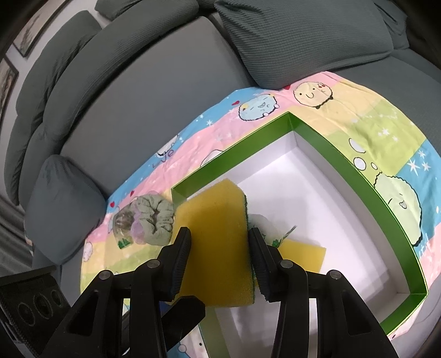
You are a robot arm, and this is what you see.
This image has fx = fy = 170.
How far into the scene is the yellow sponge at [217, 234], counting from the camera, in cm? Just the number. 10.5
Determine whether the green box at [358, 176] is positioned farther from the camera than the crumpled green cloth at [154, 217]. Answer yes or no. No
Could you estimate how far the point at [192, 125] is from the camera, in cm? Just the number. 47.6
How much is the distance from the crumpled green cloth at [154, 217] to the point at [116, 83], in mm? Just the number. 463
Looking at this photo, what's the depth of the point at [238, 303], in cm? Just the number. 9.1
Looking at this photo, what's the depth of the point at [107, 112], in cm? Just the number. 44.5
